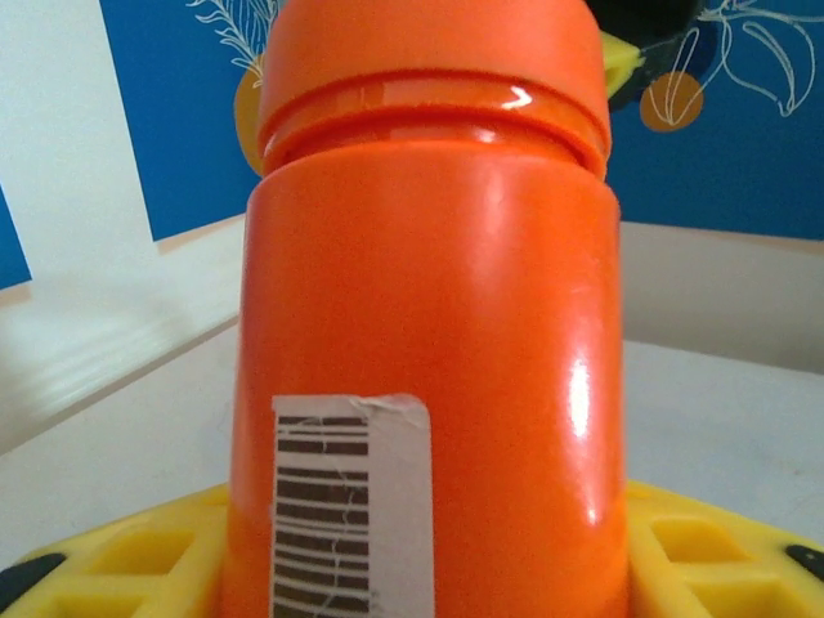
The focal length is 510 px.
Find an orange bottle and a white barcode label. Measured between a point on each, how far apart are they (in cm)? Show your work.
Orange bottle: pixel (428, 451), depth ≈ 5.1 cm
White barcode label: pixel (353, 456), depth ≈ 5.2 cm
Gap across the image ≈ 0.8 cm
Depth gap = 5.2 − 5.1 = 0.1 cm
Straight-line distance = √(gap across the image² + depth gap²) = √(0.8² + 0.1²) = 0.8 cm
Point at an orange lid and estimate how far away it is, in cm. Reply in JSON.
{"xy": [542, 44], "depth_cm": 5.7}
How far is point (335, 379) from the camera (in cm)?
5.3
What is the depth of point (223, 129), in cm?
60.1
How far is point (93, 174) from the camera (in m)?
0.470
